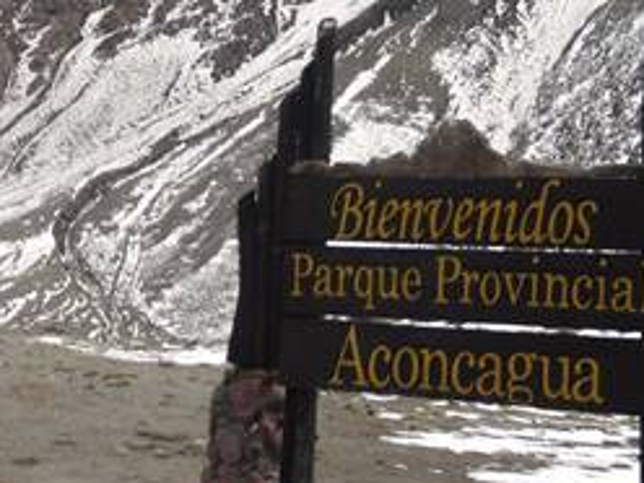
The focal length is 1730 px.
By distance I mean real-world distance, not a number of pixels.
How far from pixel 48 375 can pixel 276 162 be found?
31.3 metres

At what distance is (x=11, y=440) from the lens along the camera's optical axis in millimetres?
31978

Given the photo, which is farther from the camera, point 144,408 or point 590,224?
point 144,408

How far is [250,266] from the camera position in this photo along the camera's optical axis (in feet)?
44.1

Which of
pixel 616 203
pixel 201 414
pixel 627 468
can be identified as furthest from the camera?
pixel 201 414

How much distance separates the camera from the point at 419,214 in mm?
12281

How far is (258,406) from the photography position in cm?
1317

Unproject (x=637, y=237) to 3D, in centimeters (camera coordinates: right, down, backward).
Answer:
(207, -3, -1135)

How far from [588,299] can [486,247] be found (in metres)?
0.84

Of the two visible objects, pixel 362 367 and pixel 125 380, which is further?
pixel 125 380

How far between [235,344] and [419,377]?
6.26 feet

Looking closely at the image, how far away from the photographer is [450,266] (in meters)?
12.1

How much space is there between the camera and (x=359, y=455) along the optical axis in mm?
32672

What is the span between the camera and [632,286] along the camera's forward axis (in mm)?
11351

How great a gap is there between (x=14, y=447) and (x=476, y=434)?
10452mm

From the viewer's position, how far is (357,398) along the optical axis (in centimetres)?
4139

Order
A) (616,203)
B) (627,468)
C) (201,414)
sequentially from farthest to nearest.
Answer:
(201,414)
(627,468)
(616,203)

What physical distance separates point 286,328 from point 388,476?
17.6 m

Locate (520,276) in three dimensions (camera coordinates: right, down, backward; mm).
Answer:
(1353, 239, -11789)

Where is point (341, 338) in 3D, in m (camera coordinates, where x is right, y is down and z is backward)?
(0.14, 0.71, -12.64)

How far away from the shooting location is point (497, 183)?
12.0m

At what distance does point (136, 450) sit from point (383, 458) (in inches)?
182
